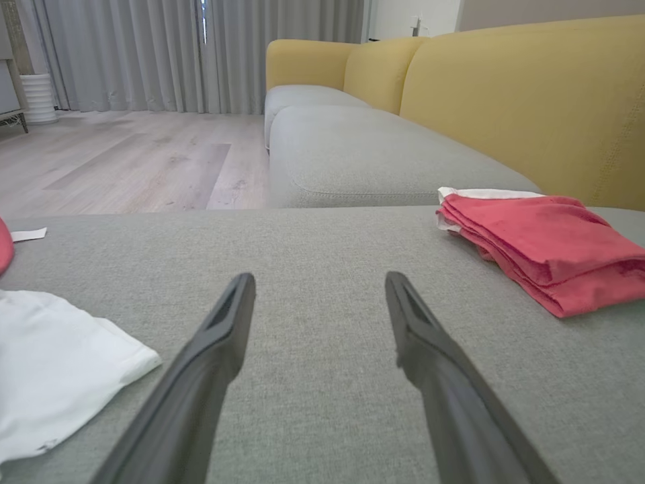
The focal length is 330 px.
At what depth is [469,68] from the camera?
1043 millimetres

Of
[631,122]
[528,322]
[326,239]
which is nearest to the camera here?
[528,322]

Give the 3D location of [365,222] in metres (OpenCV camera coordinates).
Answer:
(0.049, -0.021, 0.375)

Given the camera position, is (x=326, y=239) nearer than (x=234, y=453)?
No

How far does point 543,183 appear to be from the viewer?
0.743 m

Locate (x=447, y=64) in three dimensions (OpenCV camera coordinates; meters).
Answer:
(0.445, -0.629, 1.183)

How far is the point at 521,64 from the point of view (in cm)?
82.5

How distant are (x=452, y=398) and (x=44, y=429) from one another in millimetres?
188

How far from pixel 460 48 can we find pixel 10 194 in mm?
1842

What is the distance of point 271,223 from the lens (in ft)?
1.192

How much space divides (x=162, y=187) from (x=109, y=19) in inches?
99.72

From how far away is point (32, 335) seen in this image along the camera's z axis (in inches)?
7.27

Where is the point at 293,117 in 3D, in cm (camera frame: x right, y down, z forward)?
(-10.6, -45.1, 120.6)

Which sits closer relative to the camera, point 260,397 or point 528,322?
point 260,397

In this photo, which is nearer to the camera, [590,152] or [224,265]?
[224,265]

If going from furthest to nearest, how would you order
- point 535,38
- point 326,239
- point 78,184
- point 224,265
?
point 78,184 > point 535,38 > point 326,239 > point 224,265

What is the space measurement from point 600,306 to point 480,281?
0.083 metres

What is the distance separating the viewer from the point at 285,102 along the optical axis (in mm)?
1645

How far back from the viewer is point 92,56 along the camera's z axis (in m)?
2.983

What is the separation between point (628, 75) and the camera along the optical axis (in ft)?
1.905

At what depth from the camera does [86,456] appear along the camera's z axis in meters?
0.139

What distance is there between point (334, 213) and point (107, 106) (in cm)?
374.3

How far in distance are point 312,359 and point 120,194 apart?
4.825 ft
